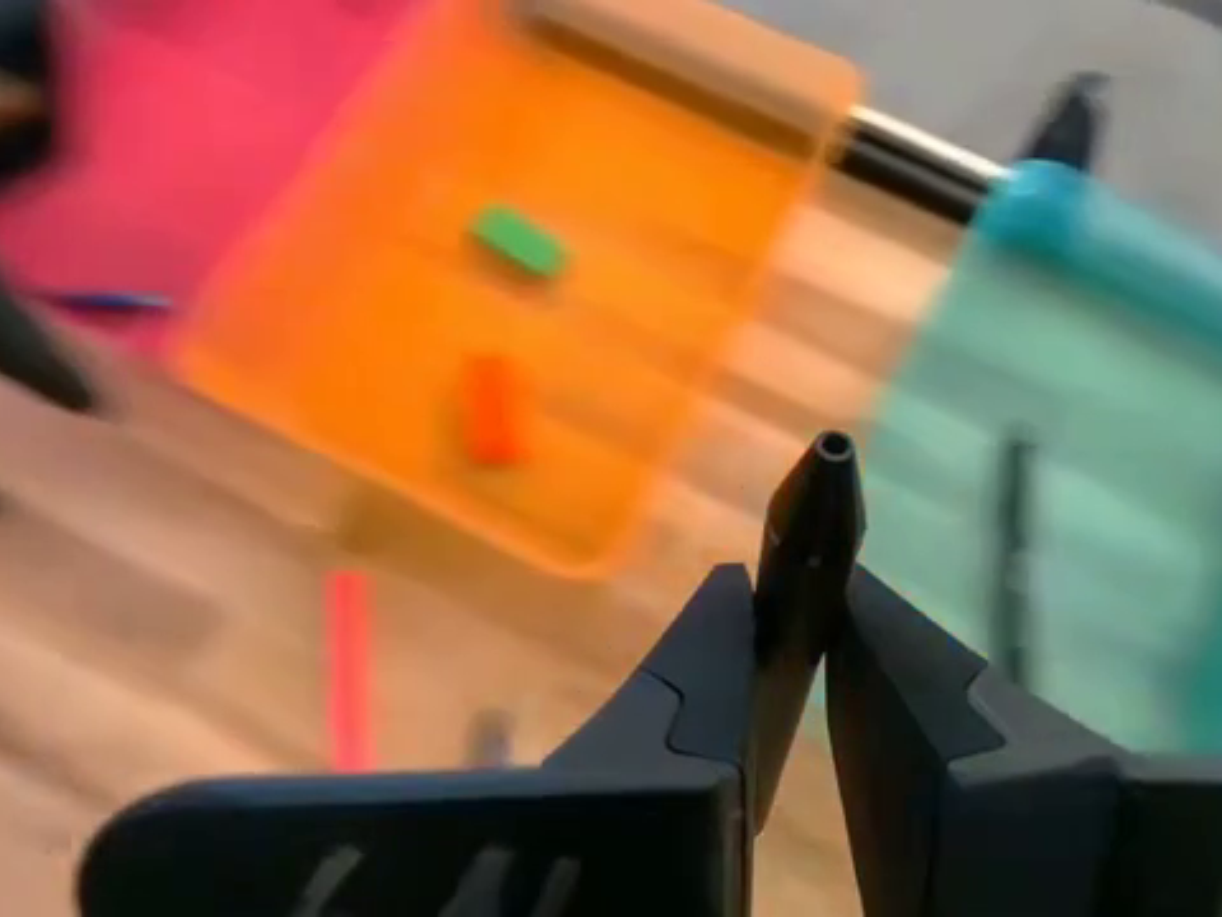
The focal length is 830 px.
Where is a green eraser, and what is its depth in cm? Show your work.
Pixel: (507, 230)
Edges: (480, 214), (560, 268)
Span in pixels = sqrt((560 - 480)^2 + (268 - 214)^2) = 97 px
Real span ≈ 4.9 cm
Distance from the camera = focal length * real span / span in pixels = 830 * 4.9 / 97 = 41.9 cm
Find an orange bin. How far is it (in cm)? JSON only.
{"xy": [525, 118], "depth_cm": 42.3}
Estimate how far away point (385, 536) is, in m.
0.359
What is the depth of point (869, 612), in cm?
9.0
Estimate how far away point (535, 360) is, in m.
0.387
